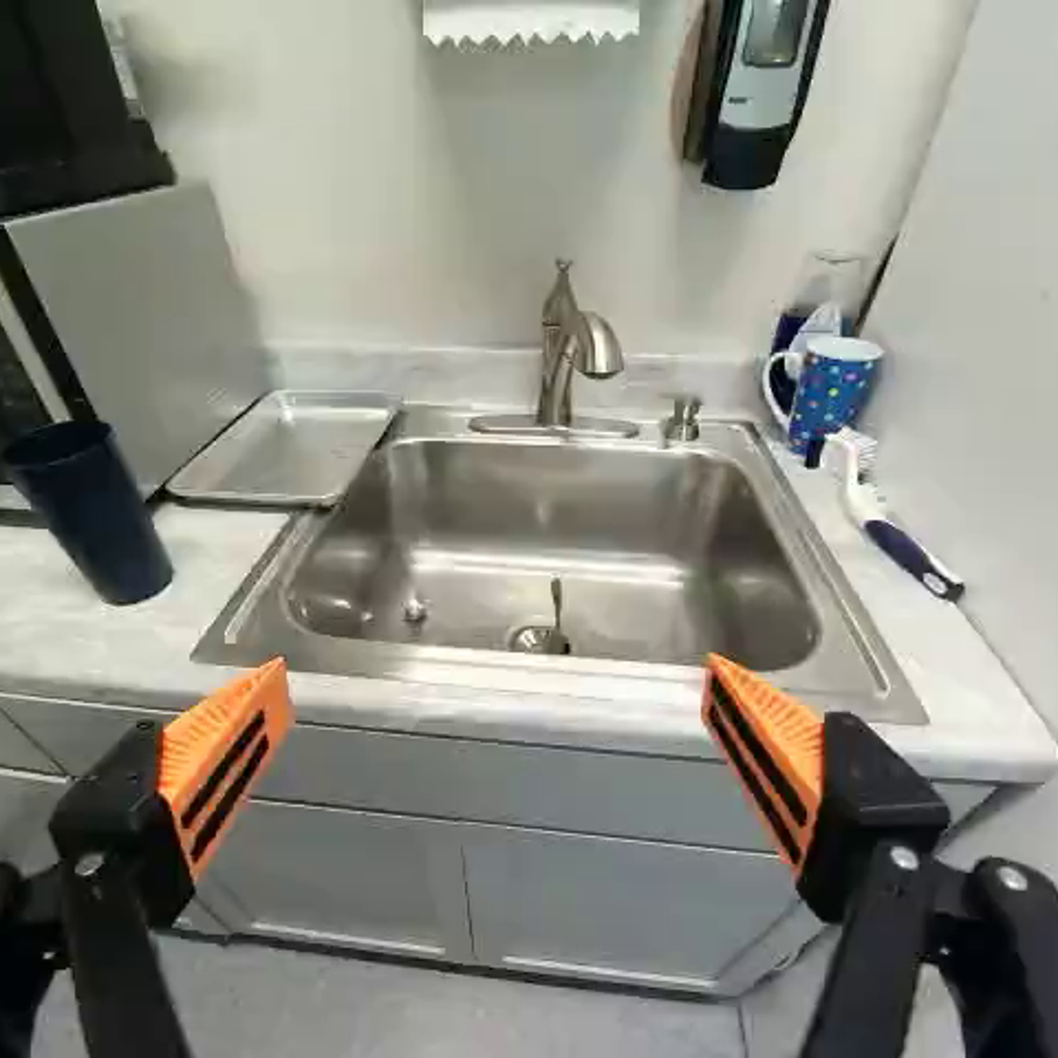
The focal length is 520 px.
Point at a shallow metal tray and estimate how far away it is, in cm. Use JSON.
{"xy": [292, 452], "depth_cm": 72.0}
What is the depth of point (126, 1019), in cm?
7.7
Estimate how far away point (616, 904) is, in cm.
58.6
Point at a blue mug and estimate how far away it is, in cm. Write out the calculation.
Pixel: (836, 369)
Endpoints: (807, 342), (848, 425)
Size in the image = √((848 - 807)² + (425 - 342)²) = 93 px
Real size ≈ 11.4 cm
Distance = focal length × real size / size in the image = 520 × 11.4 / 93 = 63.7 cm
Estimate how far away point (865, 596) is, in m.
0.484
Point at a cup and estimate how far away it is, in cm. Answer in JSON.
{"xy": [67, 468], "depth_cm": 40.1}
